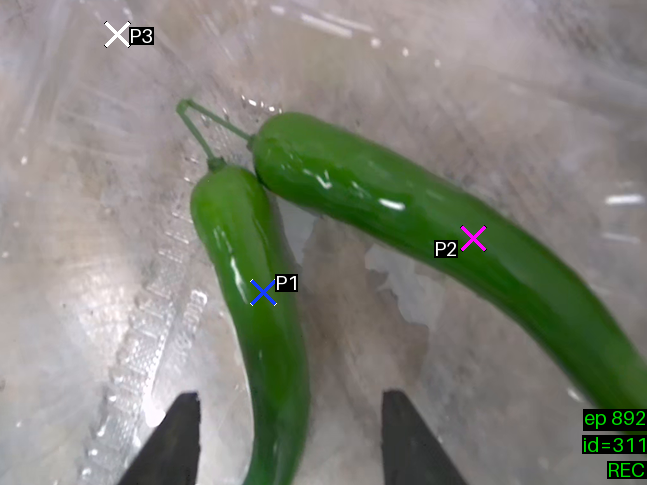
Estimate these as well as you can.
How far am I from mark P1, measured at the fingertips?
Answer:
2.9 centimetres
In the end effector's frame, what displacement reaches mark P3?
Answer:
left by 5.7 centimetres, up by 6.6 centimetres and forward by 8.1 centimetres
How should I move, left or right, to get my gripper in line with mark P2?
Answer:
right
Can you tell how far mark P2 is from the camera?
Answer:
8.6 centimetres
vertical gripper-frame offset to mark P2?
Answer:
up by 4.0 centimetres
